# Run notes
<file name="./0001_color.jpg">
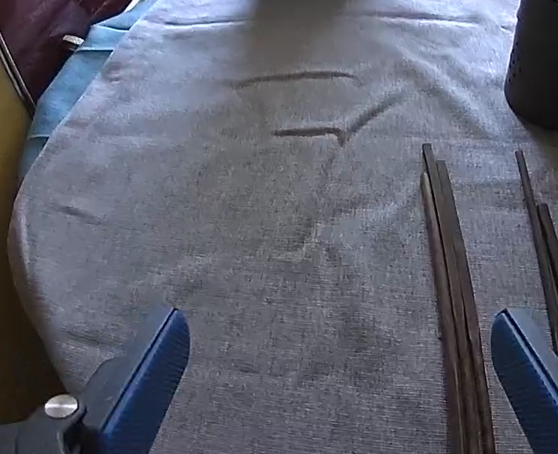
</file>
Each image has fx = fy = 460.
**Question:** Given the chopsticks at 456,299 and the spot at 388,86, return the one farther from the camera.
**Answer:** the spot at 388,86

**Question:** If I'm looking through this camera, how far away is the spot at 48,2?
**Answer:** 42.0 centimetres

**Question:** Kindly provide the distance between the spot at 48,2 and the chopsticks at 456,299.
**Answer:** 49.0 centimetres

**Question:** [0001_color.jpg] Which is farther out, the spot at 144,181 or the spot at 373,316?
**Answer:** the spot at 144,181

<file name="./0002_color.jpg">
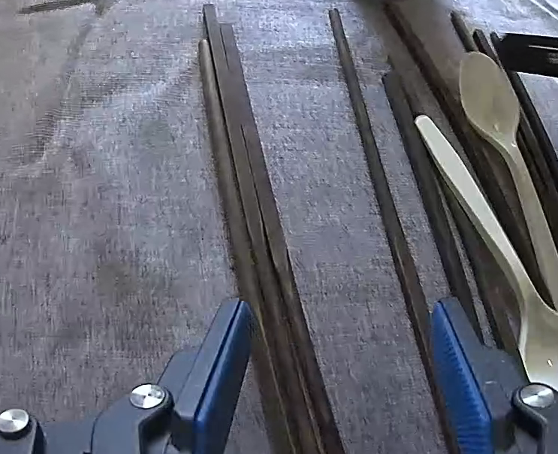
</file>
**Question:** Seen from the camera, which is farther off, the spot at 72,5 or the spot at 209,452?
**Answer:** the spot at 72,5

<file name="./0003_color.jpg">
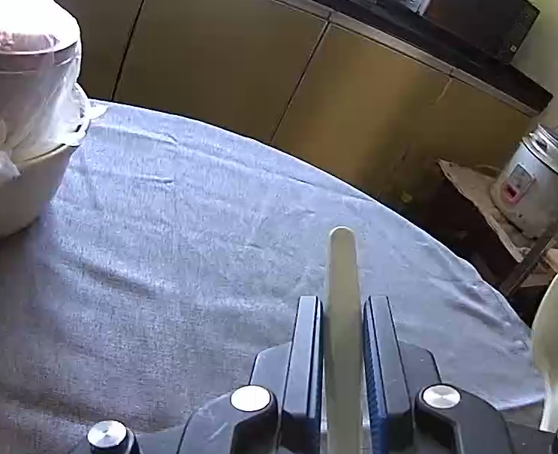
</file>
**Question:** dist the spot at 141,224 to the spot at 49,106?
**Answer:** 14.5 centimetres

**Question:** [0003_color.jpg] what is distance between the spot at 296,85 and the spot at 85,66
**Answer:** 51.6 centimetres

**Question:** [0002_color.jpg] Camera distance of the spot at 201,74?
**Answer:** 19.6 centimetres

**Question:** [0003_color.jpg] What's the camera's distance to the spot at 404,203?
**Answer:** 143.7 centimetres

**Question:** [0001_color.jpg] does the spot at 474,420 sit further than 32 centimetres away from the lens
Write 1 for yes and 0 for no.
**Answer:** 0

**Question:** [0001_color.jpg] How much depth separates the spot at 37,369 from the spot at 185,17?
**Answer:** 6.5 centimetres

